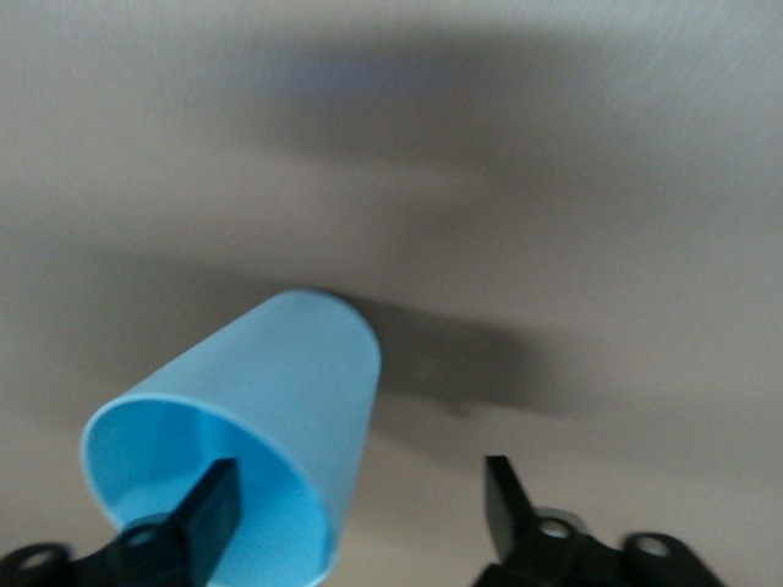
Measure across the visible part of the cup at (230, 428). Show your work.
Actual span ≈ 7.4 cm
Edges: (113, 399), (359, 461)
Span in the image = √((359 - 113)² + (461 - 399)²) = 254 px
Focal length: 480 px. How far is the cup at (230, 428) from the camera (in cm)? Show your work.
Depth = focal length · actual span / span in the image = 480 · 7.4 / 254 = 14.0 cm
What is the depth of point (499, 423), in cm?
20.1
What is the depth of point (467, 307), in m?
0.182
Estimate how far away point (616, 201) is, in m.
0.152
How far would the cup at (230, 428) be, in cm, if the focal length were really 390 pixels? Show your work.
Depth = focal length · actual span / span in the image = 390 · 7.4 / 254 = 11.4 cm
